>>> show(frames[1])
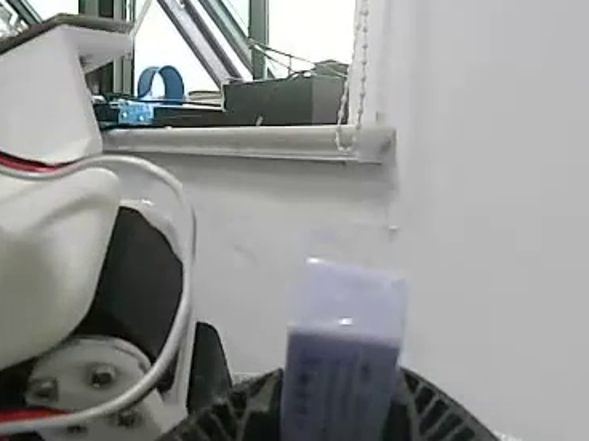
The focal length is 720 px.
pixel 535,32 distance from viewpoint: 18.6 inches
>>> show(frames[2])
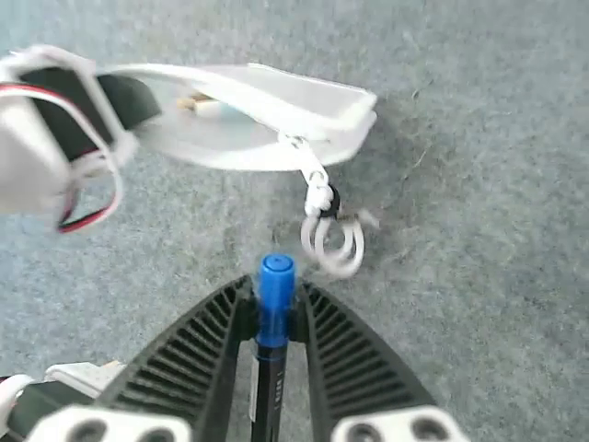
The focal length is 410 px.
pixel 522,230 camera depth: 12.9 inches
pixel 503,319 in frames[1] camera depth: 19.8 inches
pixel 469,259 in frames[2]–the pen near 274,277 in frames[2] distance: 9.8 inches
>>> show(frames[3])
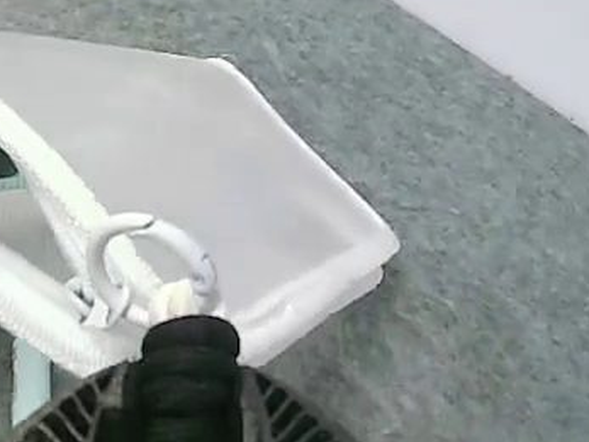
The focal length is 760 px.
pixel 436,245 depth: 14.4 inches
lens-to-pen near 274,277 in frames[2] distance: 4.8 inches
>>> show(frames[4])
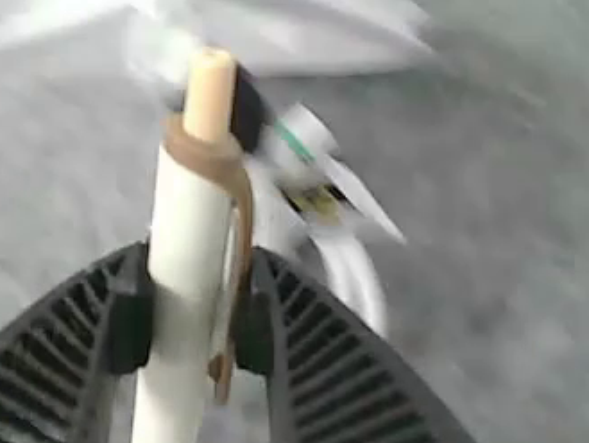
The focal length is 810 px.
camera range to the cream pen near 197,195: 4.6 inches
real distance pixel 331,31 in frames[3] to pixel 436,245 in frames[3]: 5.8 inches
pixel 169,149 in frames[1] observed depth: 34.6 inches
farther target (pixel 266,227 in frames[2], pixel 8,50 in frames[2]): pixel 8,50 in frames[2]
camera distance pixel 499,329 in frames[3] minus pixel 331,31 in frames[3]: -3.5 inches
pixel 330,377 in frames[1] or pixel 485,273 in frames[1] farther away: pixel 485,273 in frames[1]
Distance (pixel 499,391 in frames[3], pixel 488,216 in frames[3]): 4.0 inches
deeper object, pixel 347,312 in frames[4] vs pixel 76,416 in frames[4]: pixel 347,312 in frames[4]
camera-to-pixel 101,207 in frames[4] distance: 14.8 inches
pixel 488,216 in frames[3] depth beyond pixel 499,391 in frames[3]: 2.7 inches
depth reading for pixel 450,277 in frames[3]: 14.1 inches
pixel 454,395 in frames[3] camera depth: 12.3 inches
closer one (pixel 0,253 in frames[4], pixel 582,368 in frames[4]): pixel 582,368 in frames[4]
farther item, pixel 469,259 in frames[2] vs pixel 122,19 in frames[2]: pixel 122,19 in frames[2]
